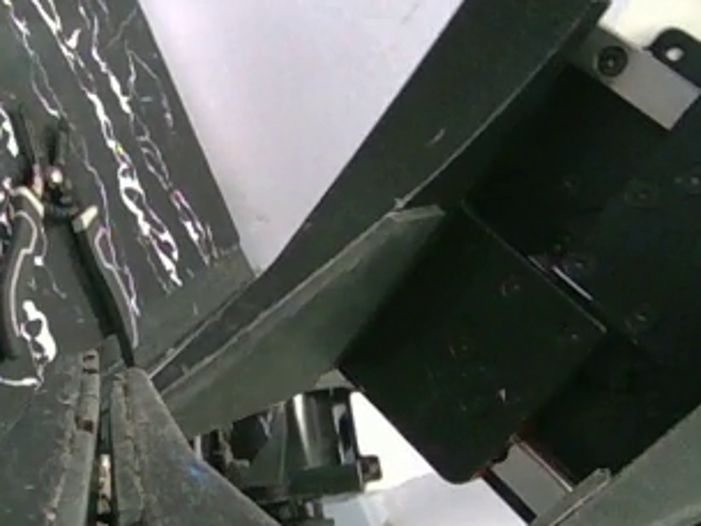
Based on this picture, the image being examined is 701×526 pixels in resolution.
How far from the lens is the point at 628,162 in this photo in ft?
0.682

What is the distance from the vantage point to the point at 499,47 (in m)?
0.198

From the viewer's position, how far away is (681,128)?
7.94 inches

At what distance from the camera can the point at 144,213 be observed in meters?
0.689

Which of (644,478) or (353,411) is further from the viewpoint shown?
(353,411)

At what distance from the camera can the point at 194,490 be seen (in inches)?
3.65

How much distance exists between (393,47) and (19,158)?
0.300m

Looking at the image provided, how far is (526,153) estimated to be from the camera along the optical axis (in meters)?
0.217

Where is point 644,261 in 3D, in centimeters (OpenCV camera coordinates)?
(5.3, 0.0, 20.5)

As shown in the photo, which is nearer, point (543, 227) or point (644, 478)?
point (644, 478)

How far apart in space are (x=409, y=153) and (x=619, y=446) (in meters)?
0.072

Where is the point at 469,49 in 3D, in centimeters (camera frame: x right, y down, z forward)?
(2.1, -4.0, 19.9)

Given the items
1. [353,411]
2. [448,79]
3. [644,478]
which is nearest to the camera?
[644,478]

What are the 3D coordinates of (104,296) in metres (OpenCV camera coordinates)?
(-0.154, 0.021, 0.612)

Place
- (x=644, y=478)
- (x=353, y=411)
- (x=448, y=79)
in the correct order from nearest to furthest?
(x=644, y=478), (x=448, y=79), (x=353, y=411)

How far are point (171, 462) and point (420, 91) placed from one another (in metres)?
0.116

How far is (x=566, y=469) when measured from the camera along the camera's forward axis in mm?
218

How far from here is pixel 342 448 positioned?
525mm

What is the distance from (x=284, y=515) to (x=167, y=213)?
26.9 cm

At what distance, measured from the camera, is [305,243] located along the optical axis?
18.6 centimetres

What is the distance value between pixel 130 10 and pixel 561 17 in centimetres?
60.8

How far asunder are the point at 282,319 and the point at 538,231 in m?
0.062
